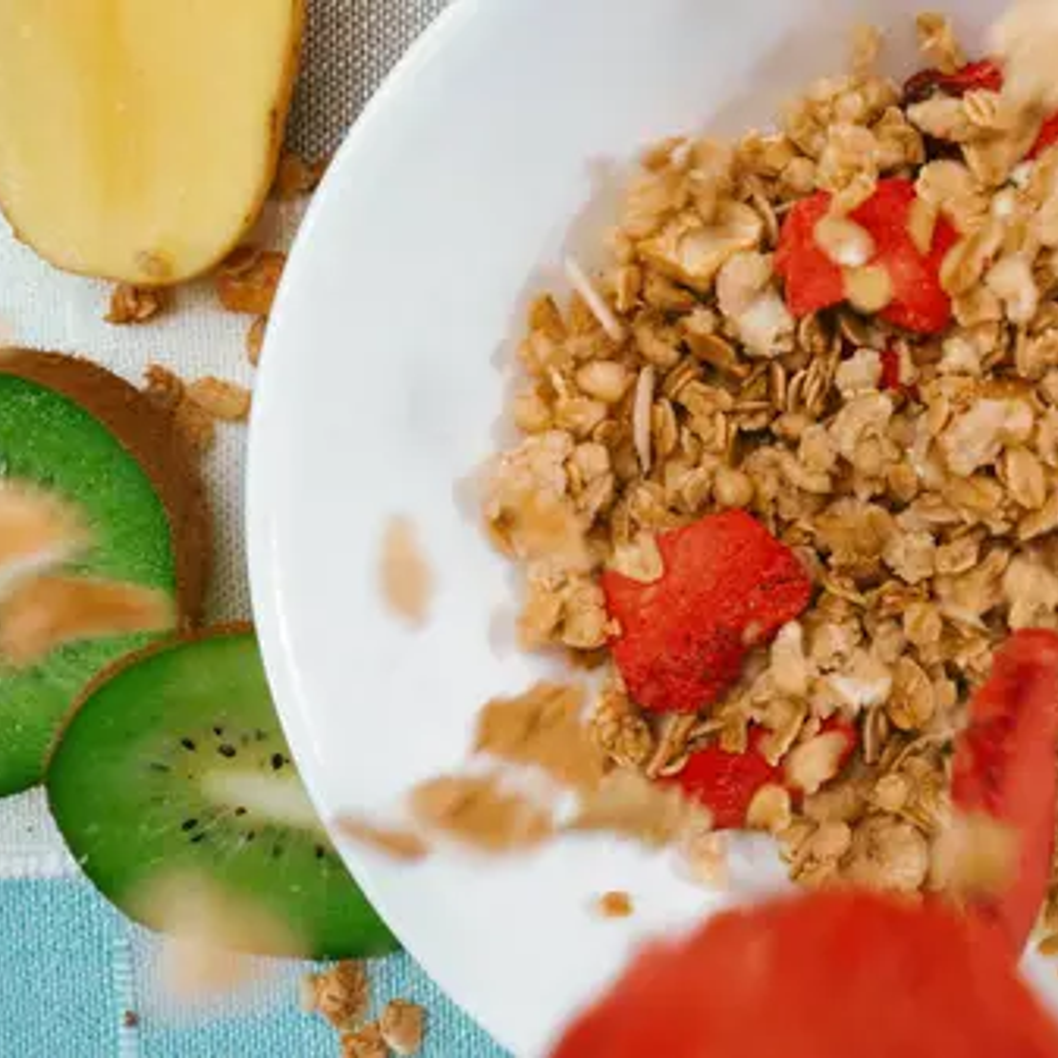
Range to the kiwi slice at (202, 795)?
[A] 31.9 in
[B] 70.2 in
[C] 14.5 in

C

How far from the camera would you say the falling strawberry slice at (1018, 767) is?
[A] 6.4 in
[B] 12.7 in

B

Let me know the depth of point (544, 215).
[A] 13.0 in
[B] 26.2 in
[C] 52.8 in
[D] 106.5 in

A

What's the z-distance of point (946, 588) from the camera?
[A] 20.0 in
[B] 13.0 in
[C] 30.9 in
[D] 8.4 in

B

